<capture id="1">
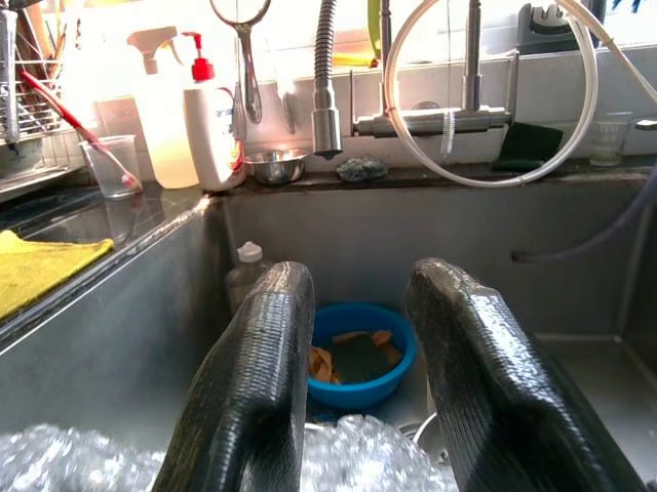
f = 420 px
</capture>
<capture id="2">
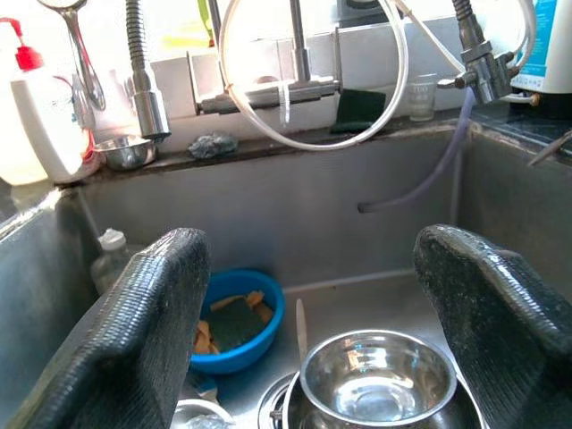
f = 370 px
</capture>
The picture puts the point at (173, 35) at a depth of 49 centimeters.
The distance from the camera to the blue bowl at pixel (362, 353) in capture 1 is 53 centimeters.
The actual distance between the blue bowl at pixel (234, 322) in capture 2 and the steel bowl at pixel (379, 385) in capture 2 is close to 20 centimeters.
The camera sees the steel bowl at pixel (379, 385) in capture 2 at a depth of 38 centimeters.
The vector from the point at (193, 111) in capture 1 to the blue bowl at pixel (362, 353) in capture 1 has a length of 37 centimeters.
